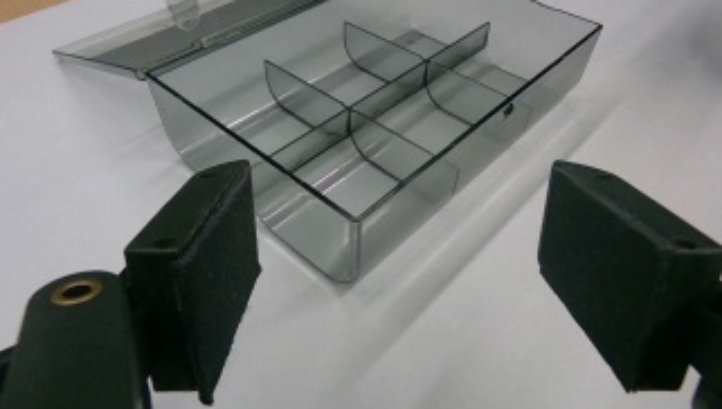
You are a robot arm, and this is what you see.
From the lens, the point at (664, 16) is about 35 centimeters away.
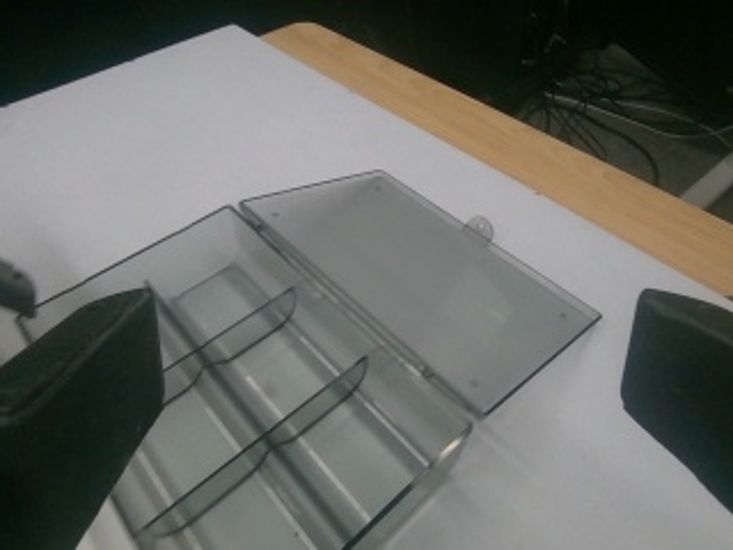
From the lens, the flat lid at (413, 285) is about 30 centimeters away.
